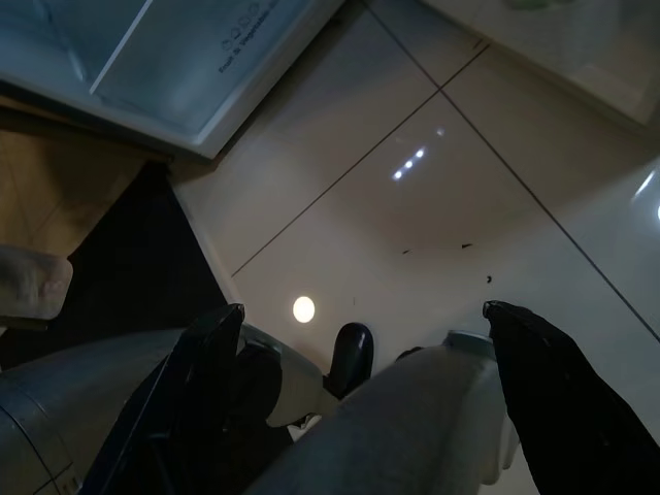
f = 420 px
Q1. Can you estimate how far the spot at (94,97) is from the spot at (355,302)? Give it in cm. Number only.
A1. 55.3

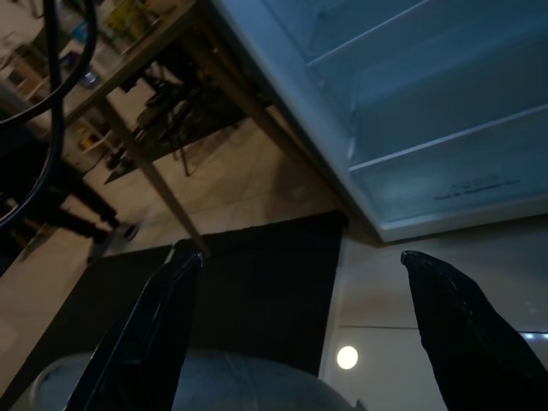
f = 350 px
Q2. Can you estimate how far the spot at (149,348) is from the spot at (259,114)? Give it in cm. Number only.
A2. 91.1

